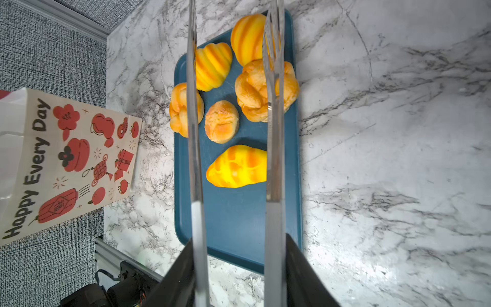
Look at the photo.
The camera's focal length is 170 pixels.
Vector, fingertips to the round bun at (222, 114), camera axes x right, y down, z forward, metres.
(-0.027, -0.102, 0.179)
